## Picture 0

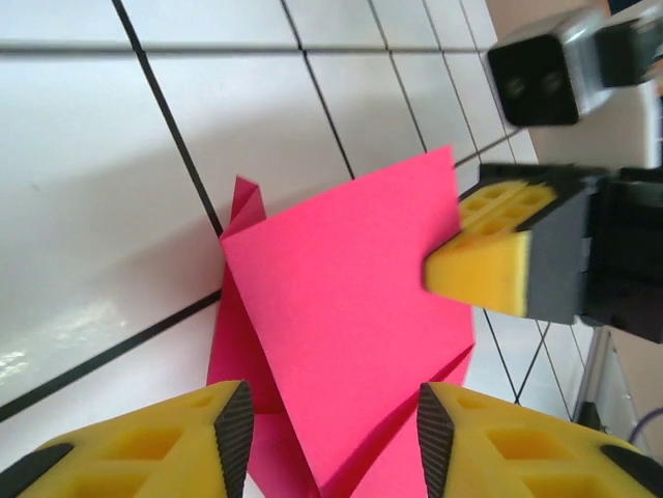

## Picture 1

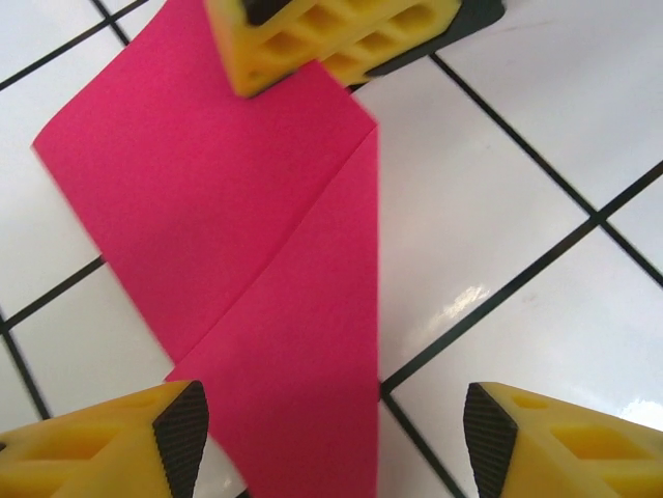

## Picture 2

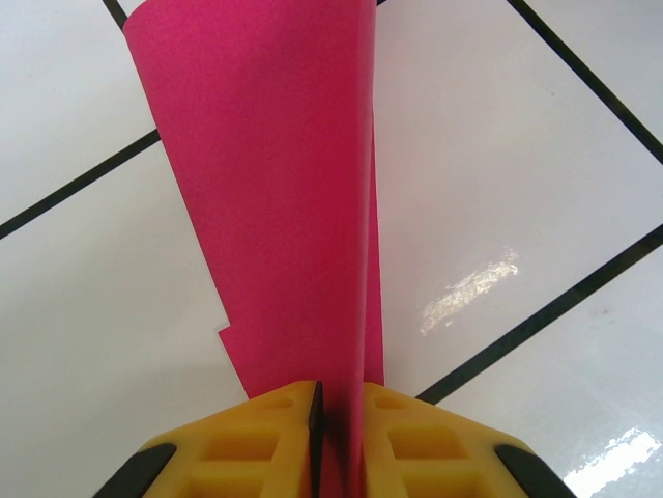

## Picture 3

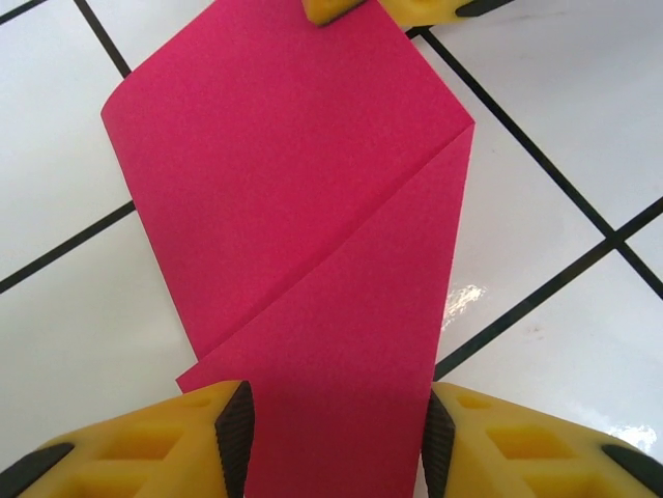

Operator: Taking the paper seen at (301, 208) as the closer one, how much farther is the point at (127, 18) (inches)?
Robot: 1.3
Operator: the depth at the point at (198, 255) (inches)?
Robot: 5.2
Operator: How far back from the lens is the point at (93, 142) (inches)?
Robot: 5.7
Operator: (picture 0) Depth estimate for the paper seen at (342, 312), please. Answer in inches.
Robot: 5.5
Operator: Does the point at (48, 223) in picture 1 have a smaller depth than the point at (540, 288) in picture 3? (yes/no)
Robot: No.
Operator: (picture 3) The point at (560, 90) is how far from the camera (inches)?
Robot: 5.6
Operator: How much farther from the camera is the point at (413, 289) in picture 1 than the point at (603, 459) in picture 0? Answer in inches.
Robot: 3.4
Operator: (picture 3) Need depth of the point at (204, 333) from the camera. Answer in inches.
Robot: 4.9
